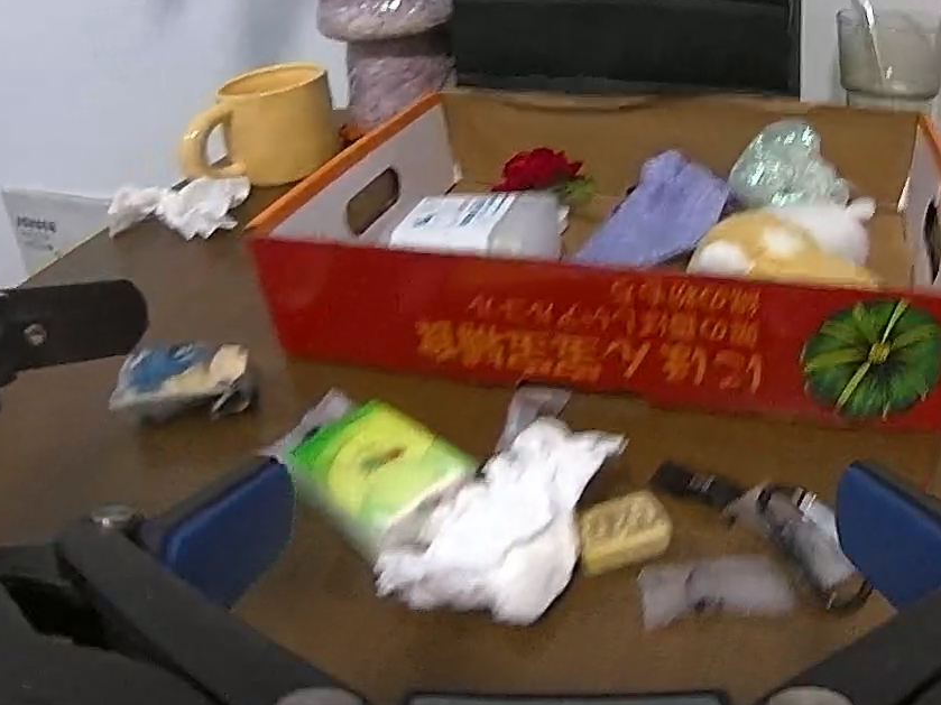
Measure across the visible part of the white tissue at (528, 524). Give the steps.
True size ≈ 8.7 cm
Opposite edges: (433, 608), (624, 441)
Apparent size = √((624 - 433)² + (608 - 441)²) = 254 px
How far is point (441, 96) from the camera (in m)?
0.566
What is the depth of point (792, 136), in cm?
47.1
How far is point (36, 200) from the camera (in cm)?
114.0
